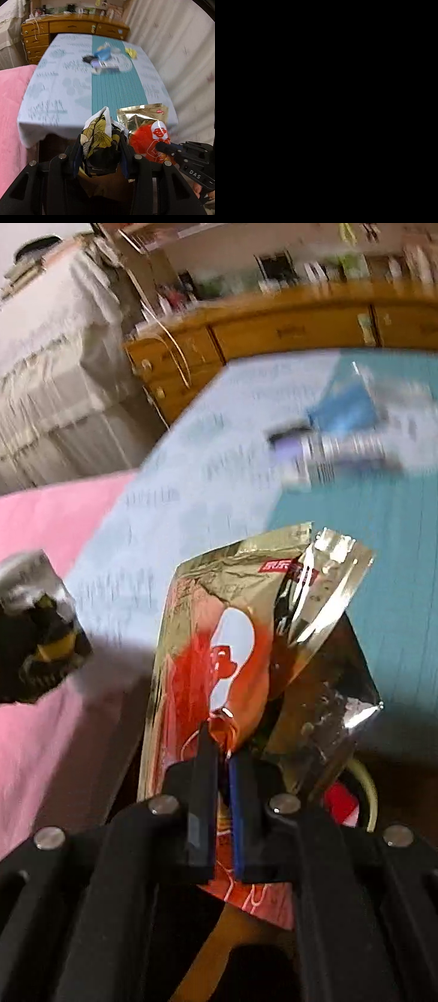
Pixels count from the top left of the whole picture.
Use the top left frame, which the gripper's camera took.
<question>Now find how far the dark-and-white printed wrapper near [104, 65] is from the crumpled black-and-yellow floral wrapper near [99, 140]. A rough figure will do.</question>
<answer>about 14 inches</answer>
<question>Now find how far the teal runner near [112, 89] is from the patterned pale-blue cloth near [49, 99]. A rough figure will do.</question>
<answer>about 9 inches</answer>
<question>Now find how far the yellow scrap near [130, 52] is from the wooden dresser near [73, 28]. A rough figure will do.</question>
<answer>about 28 inches</answer>
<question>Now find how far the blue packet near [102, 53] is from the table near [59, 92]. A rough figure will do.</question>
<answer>about 11 inches</answer>
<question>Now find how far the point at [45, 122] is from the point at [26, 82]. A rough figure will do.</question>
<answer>about 14 inches</answer>
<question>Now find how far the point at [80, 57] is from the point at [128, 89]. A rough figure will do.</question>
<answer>about 10 inches</answer>
